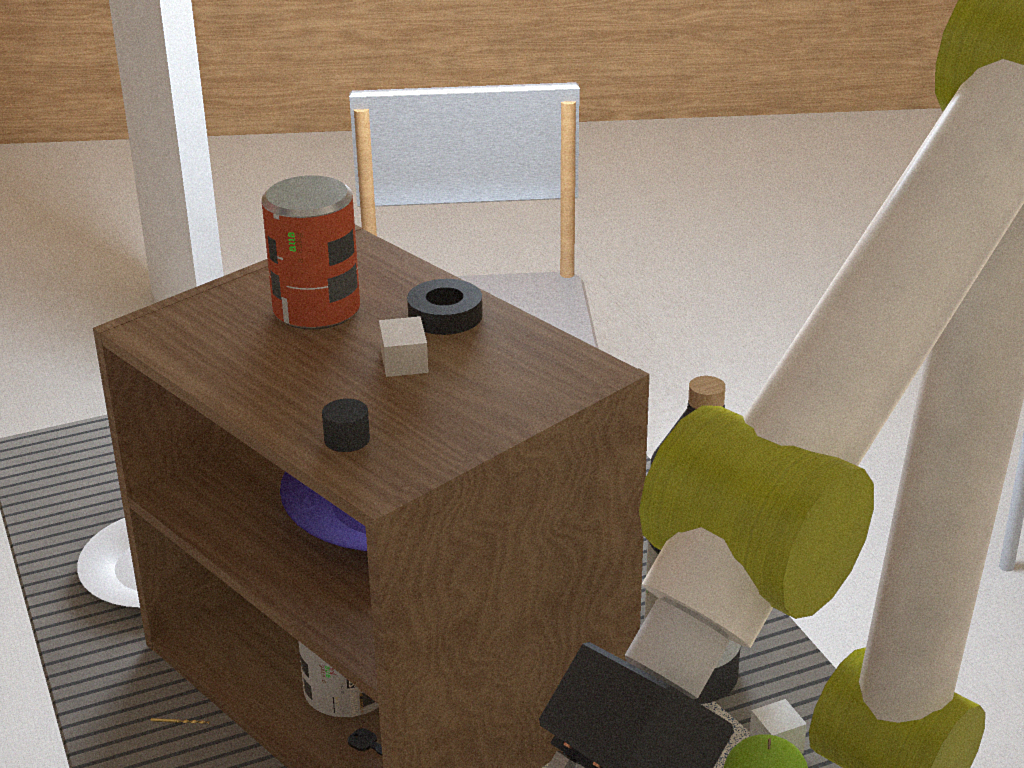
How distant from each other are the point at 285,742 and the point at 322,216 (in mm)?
462

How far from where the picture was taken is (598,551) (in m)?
1.342

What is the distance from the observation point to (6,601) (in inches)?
121.71

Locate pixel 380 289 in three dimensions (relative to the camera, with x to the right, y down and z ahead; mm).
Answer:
(-114, -82, 1422)

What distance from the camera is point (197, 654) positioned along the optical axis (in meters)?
1.522

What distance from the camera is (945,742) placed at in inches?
46.66

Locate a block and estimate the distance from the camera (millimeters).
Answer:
(403,346), 1286 millimeters

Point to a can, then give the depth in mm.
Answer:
(311, 251), 1321 mm

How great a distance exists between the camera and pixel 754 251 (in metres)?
4.276

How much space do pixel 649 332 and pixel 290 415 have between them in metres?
2.722

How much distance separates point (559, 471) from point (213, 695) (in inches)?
16.91

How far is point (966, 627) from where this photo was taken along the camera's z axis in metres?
1.176

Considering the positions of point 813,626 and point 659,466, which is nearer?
point 659,466

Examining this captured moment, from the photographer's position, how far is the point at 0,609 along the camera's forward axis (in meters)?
3.072

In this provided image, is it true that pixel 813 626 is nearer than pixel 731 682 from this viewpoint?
No

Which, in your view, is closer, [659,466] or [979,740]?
[659,466]

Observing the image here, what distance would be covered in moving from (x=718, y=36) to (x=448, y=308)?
12.309ft

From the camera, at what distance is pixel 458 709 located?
50.82 inches

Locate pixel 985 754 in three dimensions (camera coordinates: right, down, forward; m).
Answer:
(0.787, 0.616, 2.720)
